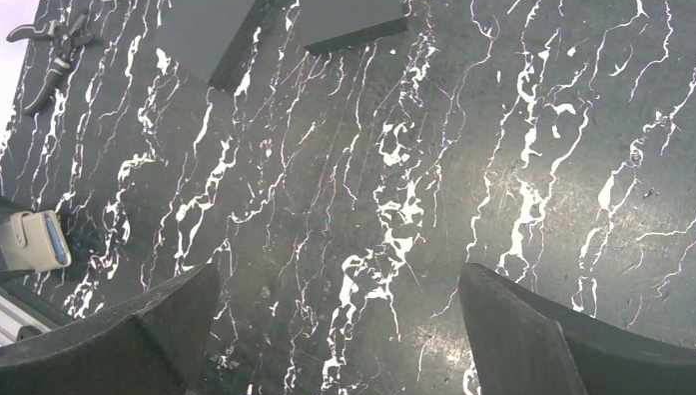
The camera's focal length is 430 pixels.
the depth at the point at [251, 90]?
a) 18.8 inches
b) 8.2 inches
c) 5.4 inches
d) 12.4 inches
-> a)
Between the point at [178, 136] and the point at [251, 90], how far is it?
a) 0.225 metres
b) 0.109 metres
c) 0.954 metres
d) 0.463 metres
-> b)
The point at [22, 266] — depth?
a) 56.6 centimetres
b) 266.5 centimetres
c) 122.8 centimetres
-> a)
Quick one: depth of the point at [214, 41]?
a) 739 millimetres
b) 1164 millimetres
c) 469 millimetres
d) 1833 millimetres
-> c)
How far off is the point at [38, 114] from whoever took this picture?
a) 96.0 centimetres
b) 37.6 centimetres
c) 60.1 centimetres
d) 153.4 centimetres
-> c)
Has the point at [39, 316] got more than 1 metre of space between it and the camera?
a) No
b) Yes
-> a)
